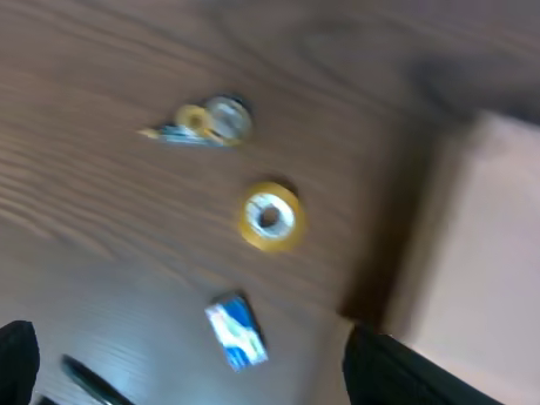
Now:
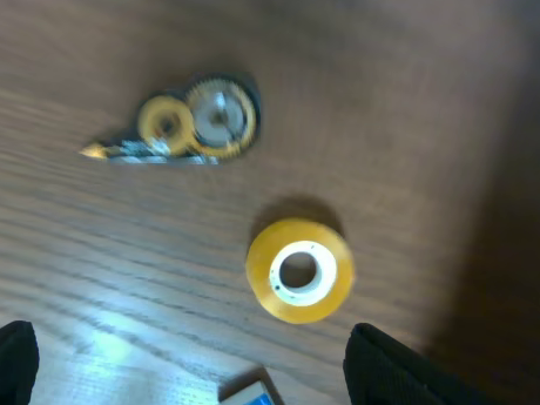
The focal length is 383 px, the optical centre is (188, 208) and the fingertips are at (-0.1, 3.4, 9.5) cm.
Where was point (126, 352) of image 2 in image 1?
[152, 266]
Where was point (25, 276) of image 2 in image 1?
[97, 209]
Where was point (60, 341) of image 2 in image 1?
[110, 253]
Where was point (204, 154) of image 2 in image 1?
[218, 141]
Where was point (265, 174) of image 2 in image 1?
[254, 158]
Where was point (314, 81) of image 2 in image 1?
[288, 106]
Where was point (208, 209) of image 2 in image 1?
[216, 176]
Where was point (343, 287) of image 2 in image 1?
[296, 229]
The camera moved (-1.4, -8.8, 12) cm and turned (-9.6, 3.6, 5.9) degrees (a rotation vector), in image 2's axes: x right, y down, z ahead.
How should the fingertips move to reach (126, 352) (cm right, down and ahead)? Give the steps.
Match in image 1: (152, 266)
Lens distortion: small
With the camera's turn undone = (152, 266) rotated by (9.6, -3.6, -5.9) degrees = (131, 206)
Parallax in y = 206 - 352 = -146 px
Pixels from centre = 206 - 208 = -2 px
Depth = (focal length * move down - pixels from centre * move ahead) / parallax = (383 * (-8.8) - (-2) * 12) / (-146) = (-3370.4 - (-24)) / (-146) = -3346.4 / (-146) = 22.9 cm
Right of the camera = (x - centre x) * depth / focal length = (126 - 188) * 22.9 / 383 = -3.7 cm
Down from the camera = (y - centre y) * depth / focal length = (352 - 208) * 22.9 / 383 = 8.6 cm
From the fingertips = (right, down, depth) - fingertips = (-3.7, 8.6, 22.9) - (-0.1, 3.4, 9.5) = (-3.6, 5.2, 13.4) cm
Between the fingers? no
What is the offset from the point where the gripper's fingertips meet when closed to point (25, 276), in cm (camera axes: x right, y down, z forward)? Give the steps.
Match in image 1: (97, 209)
Lens distortion: small
With the camera's turn undone = (97, 209) rotated by (9.6, -3.6, -5.9) degrees = (67, 155)
Parallax in y = 155 - 276 = -121 px
Pixels from centre = 155 - 208 = -53 px
Depth = (focal length * move down - pixels from centre * move ahead) / parallax = (383 * (-8.8) - (-53) * 12) / (-121) = (-3370.4 - (-636)) / (-121) = -2734.4 / (-121) = 22.6 cm
Right of the camera = (x - centre x) * depth / focal length = (25 - 188) * 22.6 / 383 = -9.6 cm
Down from the camera = (y - centre y) * depth / focal length = (276 - 208) * 22.6 / 383 = 4.0 cm
From the fingertips = (right, down, depth) - fingertips = (-9.6, 4.0, 22.6) - (-0.1, 3.4, 9.5) = (-9.5, 0.6, 13.1) cm
Between the fingers? no
